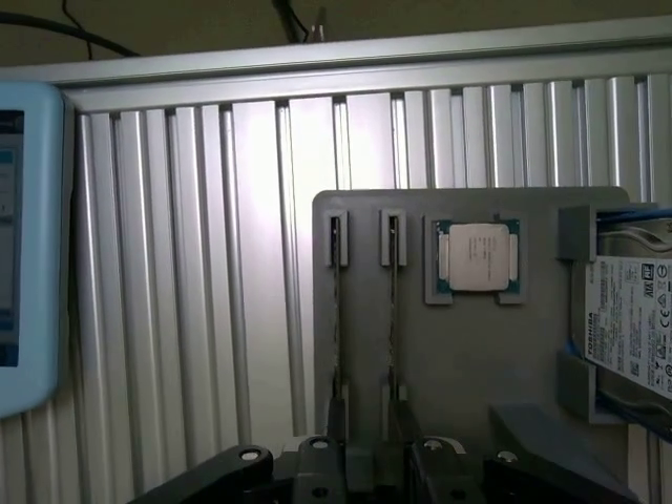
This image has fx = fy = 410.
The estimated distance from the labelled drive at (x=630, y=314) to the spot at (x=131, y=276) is 12 inches.
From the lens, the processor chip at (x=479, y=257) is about 10 inches away.
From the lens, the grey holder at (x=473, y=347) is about 11 inches away.
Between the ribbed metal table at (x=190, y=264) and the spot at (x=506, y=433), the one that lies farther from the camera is the ribbed metal table at (x=190, y=264).
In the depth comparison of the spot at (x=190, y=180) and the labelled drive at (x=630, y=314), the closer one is the labelled drive at (x=630, y=314).
